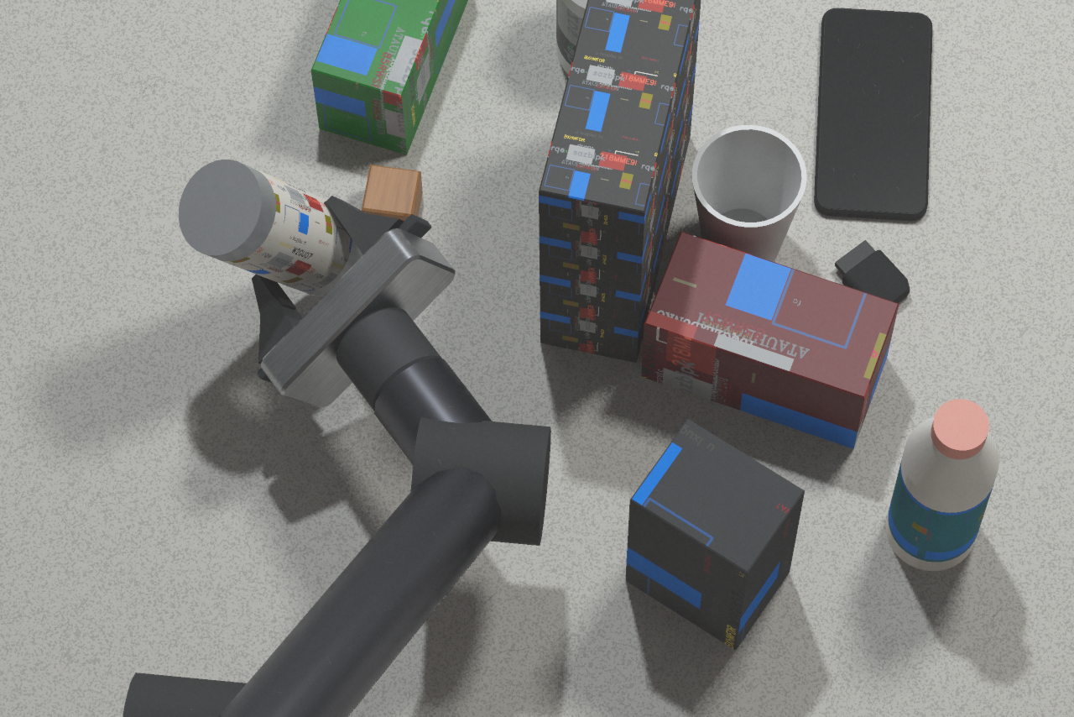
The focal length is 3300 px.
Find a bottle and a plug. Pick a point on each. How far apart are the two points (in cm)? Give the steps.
Bottle: pixel (265, 227), depth ≈ 181.7 cm
Plug: pixel (873, 273), depth ≈ 196.8 cm
Offset in the image plane ≈ 35.0 cm
Depth offset = 196.8 − 181.7 = 15.1 cm
Distance = √(offset in the image plane² + depth offset²) = √(35.0² + 15.1²) = 38.1 cm
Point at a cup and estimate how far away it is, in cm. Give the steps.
Position in the image: (748, 189)
Edge pixels: (726, 245), (765, 128)
Size in the image = √((765 − 726)² + (245 − 128)²) = 123 px
True size ≈ 7.2 cm
Distance = focal length × true size ÷ size in the image = 3300 × 7.2 ÷ 123 = 193.2 cm
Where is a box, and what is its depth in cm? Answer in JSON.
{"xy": [615, 172], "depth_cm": 178.5}
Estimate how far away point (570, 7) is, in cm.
196.0
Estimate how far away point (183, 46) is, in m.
2.048
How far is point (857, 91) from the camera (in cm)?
202.3
